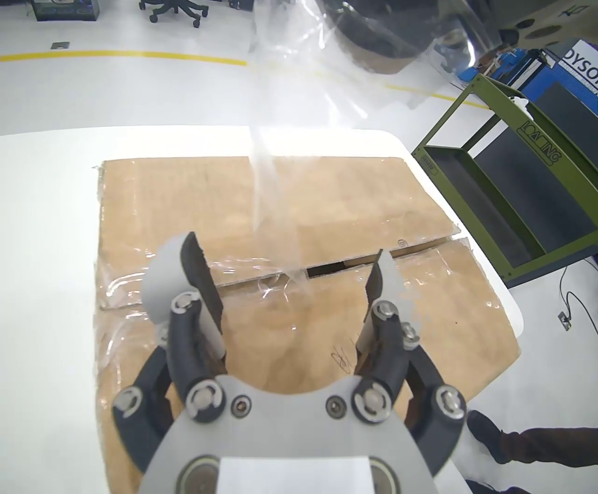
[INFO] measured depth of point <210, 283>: 11 cm
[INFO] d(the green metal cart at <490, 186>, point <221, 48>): 236 cm
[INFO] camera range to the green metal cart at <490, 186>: 97 cm
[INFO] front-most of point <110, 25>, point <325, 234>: point <325, 234>
